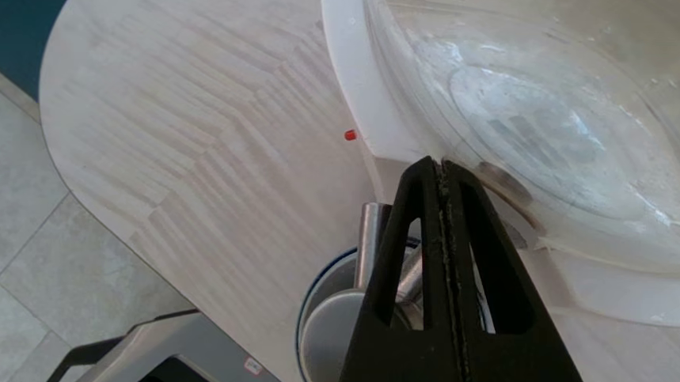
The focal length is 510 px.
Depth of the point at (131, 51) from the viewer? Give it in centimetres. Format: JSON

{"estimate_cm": 42}

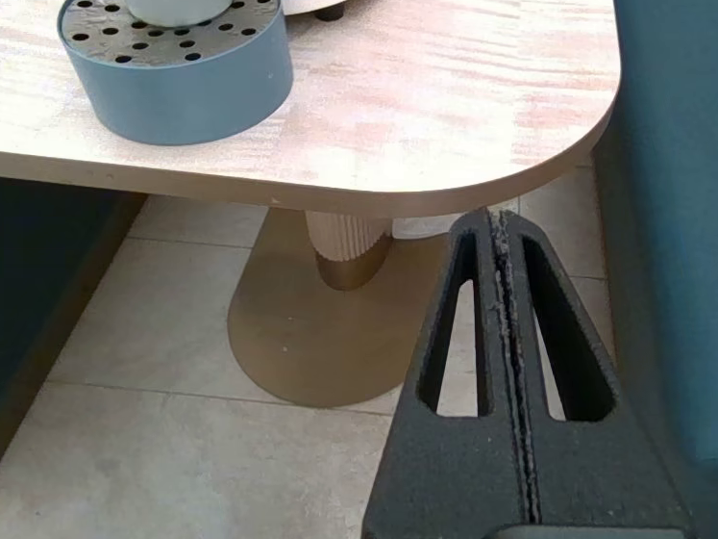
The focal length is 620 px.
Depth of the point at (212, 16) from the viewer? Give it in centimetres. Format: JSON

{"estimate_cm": 35}

